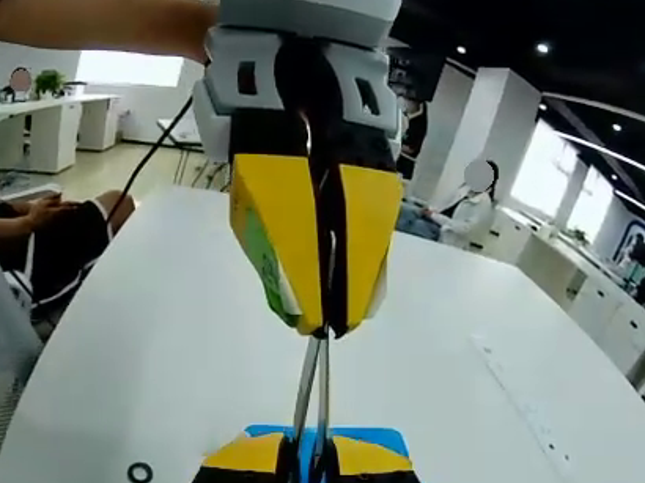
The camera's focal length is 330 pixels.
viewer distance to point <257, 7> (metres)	0.11
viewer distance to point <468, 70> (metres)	4.09
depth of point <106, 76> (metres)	3.42
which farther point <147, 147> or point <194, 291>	point <147, 147>
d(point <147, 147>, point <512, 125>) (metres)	4.80
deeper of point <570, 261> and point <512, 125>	point <512, 125>
